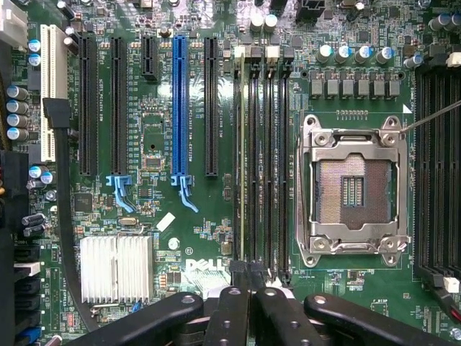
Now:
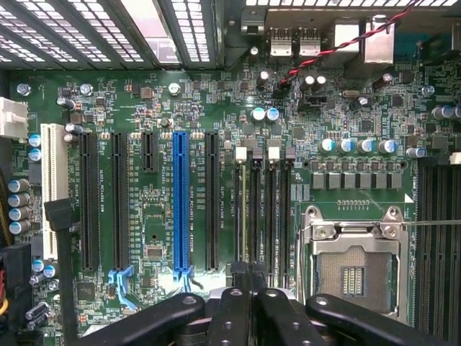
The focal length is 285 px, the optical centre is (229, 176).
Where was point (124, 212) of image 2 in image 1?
[123, 119]
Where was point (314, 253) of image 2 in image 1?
[313, 160]
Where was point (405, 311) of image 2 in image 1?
[405, 222]
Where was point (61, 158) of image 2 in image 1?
[61, 63]
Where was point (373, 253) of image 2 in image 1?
[373, 161]
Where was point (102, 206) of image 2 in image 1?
[101, 115]
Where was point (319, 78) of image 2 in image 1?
out of view
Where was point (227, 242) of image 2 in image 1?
[226, 152]
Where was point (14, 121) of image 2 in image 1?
[13, 21]
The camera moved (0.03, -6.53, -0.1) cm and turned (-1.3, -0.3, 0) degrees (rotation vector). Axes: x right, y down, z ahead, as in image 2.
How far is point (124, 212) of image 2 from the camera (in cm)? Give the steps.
Match in image 1: (123, 119)
Lens distortion: small
Without the rotation = (123, 119) rotated by (1.3, 0.3, 0) degrees = (124, 112)
Parallax in y = 112 - 212 = -100 px
Pixels from centre = 112 - 176 = -64 px
Depth = (focal length × move down - pixels from centre × move ahead) / parallax = (285 × (-6.53) - (-64) × (-0.1)) / (-100) = (-1861.05 - 6.4) / (-100) = -1867.45 / (-100) = 18.7 cm
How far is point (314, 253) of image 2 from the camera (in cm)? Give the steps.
Match in image 1: (313, 160)
Lens distortion: small
Without the rotation = (313, 160) rotated by (1.3, 0.3, 0) degrees = (315, 153)
Parallax in y = 153 - 253 = -100 px
Pixels from centre = 153 - 176 = -23 px
Depth = (focal length × move down - pixels from centre × move ahead) / parallax = (285 × (-6.53) - (-23) × (-0.1)) / (-100) = (-1861.05 - 2.3) / (-100) = -1863.35 / (-100) = 18.6 cm
